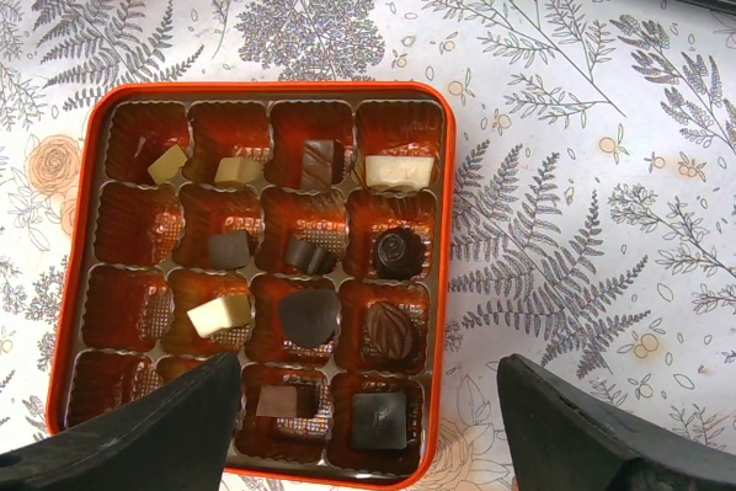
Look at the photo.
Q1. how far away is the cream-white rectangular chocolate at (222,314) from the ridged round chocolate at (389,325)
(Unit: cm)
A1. Approx. 8 centimeters.

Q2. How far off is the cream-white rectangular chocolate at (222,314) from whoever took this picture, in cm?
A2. Approx. 27 centimeters.

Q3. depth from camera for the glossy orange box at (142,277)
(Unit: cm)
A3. Approx. 28 centimeters.

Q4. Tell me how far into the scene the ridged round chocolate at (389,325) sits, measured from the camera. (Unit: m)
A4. Approx. 0.27 meters.

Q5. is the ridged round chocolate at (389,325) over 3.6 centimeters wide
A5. No.

